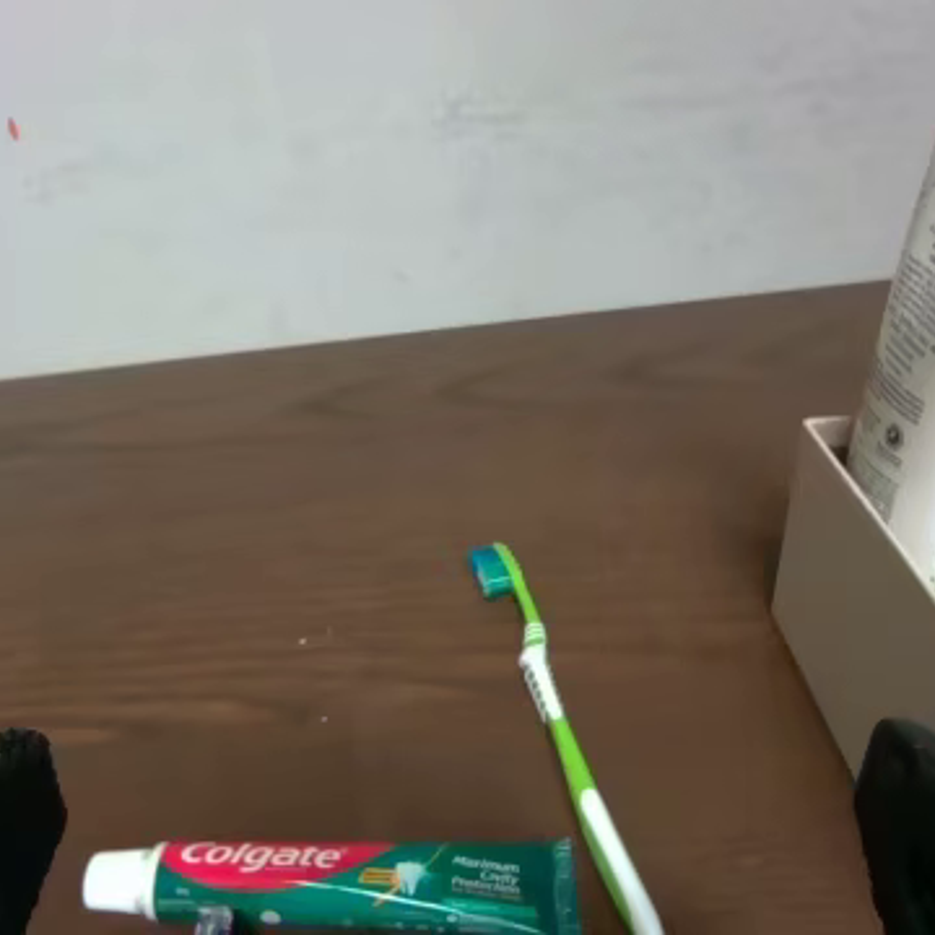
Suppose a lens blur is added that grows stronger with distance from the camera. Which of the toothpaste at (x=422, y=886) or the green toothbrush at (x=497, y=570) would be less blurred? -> the toothpaste
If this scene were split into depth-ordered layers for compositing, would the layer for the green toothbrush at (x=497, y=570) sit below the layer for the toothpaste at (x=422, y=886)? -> yes
